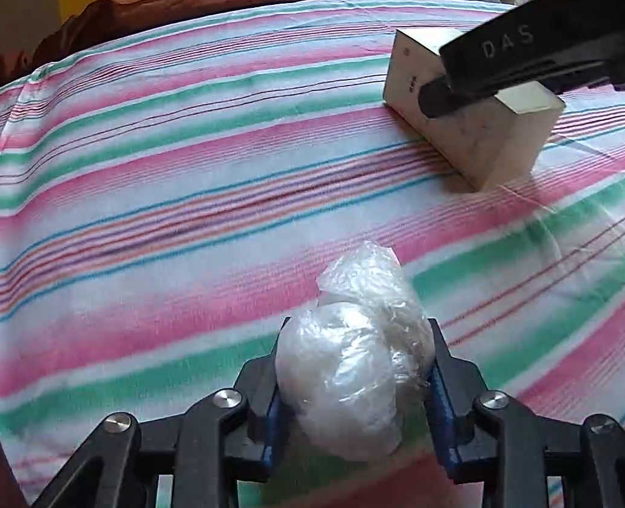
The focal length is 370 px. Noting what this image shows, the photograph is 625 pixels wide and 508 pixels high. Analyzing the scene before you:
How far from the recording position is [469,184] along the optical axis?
0.18 meters

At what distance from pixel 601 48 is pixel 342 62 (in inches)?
8.38

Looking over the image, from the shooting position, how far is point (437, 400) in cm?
8.1

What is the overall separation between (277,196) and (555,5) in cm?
13.7

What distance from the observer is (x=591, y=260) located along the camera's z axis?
5.94 inches

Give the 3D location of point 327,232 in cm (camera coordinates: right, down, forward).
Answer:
(0.7, -0.9, 15.9)

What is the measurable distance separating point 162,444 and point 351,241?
4.35 inches

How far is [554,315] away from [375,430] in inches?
4.20

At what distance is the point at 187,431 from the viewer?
0.07 m

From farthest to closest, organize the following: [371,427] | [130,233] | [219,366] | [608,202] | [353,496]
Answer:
[608,202]
[130,233]
[219,366]
[353,496]
[371,427]

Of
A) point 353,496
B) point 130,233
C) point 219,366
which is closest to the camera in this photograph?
point 353,496

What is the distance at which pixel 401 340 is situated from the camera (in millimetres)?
93

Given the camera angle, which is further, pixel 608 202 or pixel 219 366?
pixel 608 202

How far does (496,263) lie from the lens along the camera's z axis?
151 mm

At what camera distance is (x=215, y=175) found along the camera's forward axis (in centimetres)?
17.8

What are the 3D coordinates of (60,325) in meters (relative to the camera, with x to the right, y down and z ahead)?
(-0.105, 0.031, 0.127)

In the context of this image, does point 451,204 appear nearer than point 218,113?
Yes

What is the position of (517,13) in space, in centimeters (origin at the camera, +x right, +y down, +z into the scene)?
(6.1, -7.3, 8.3)

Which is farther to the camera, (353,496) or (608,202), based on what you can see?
(608,202)

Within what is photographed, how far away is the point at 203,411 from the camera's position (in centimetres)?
7.6

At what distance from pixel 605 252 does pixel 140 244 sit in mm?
231

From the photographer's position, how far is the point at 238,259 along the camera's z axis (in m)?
0.15

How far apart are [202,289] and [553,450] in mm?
127
